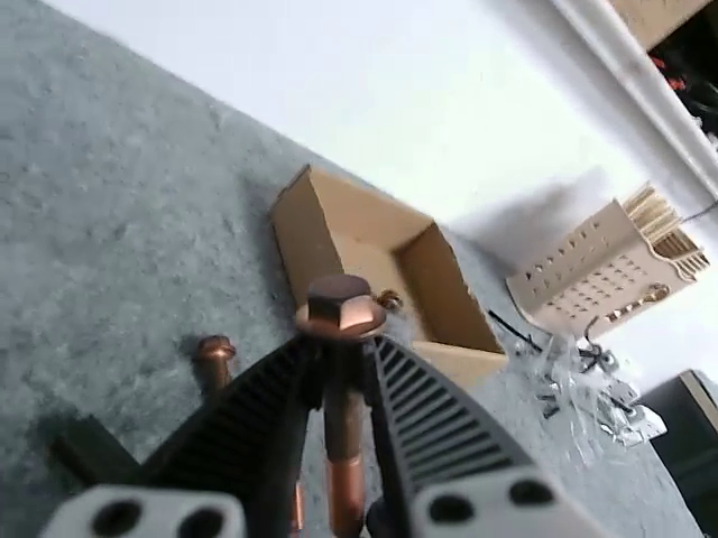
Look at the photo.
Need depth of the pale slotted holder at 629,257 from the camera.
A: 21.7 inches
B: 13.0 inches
A
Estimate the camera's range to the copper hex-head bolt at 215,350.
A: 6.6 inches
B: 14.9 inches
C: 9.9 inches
C
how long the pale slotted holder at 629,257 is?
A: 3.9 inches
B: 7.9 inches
B
